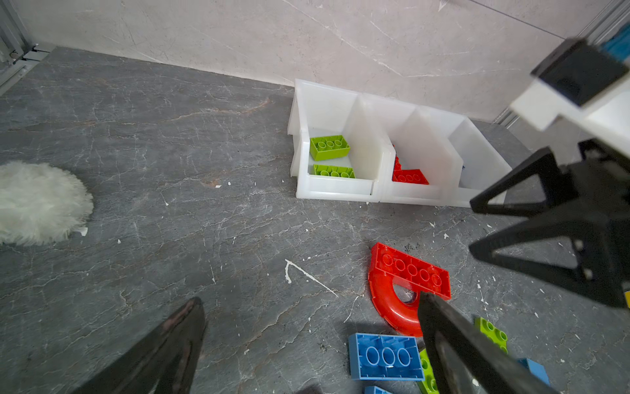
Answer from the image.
Consider two claims. First: the blue lego at (x=384, y=356) is farther from the lens than the lime green brick at (x=331, y=146). Second: the lime green brick at (x=331, y=146) is farther from the lens than the blue lego at (x=384, y=356). Which one is wrong, the first claim or the second claim? Answer in JSON.
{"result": "the first claim"}
Sweeping a ruler's edge top-to-bottom across the picture, which object does it meet first, the lime green brick at (x=331, y=146) or the blue lego at (x=384, y=356)? Answer in JSON.
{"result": "the lime green brick"}
Treated as a south-up map, would the lime green brick at (x=331, y=146) lie to the north of the blue lego at (x=384, y=356)? Answer in JSON.
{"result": "no"}
